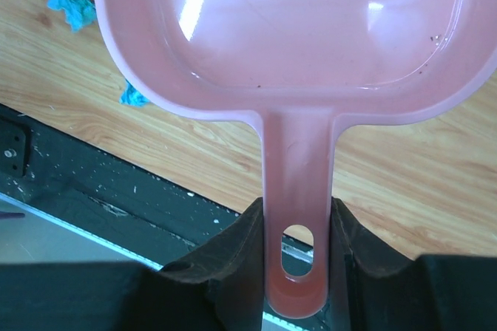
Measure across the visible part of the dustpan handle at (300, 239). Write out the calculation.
Physical size ≈ 8.2 cm
Opposite edges: (297, 111), (303, 317)
Size in pixels = sqrt((303 - 297)^2 + (317 - 111)^2) = 206 px
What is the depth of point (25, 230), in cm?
42.6
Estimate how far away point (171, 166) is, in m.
0.366
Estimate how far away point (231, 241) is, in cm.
9.1
